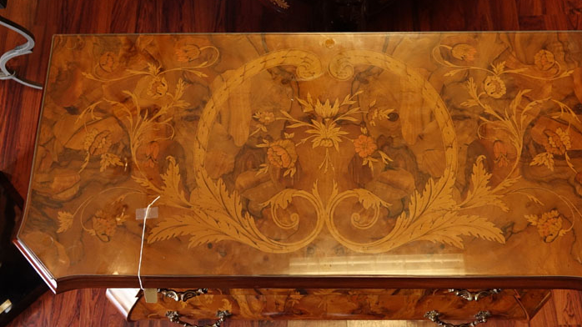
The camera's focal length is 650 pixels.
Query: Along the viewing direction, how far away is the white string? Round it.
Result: 1.2 meters.
